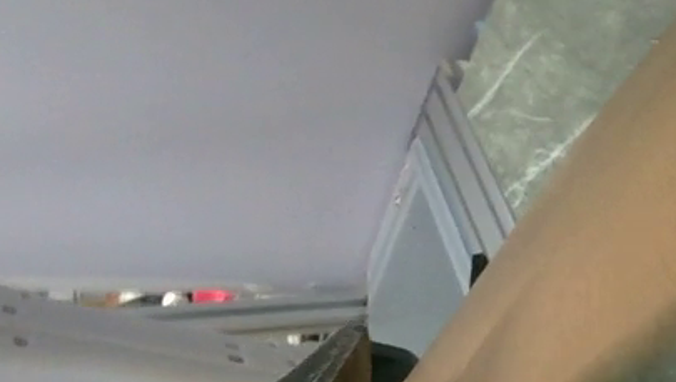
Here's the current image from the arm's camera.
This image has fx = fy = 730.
the point at <598, 95> depth (from camera):
39.5 centimetres
nearer item, the point at <436, 35> vs the point at <675, 376>:
the point at <675, 376>
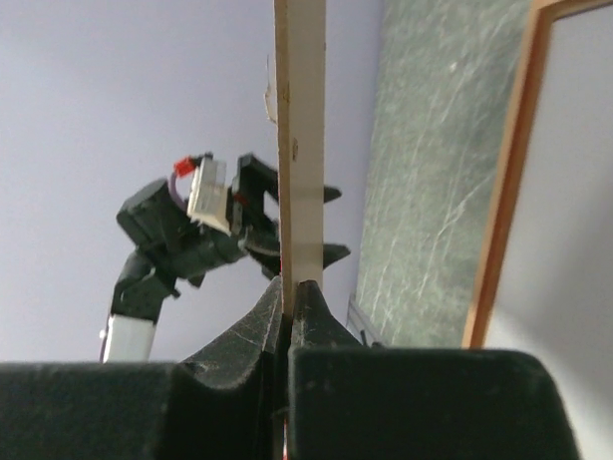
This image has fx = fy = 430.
the point at <233, 229> depth (from camera):
44.9 centimetres
nearer item, the point at <15, 85> vs the point at <606, 86>:
the point at <606, 86>
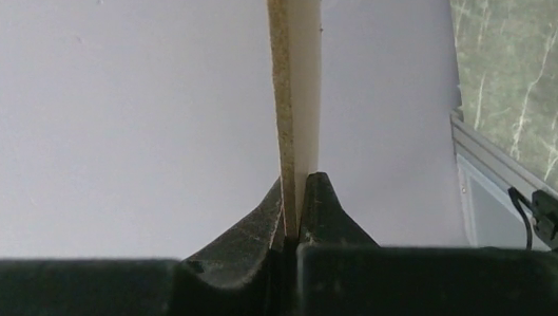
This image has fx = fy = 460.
the point at <20, 245> depth (from camera):
68.6 centimetres
nearer item, the point at <255, 234> vs the point at <311, 188>:
the point at <255, 234>
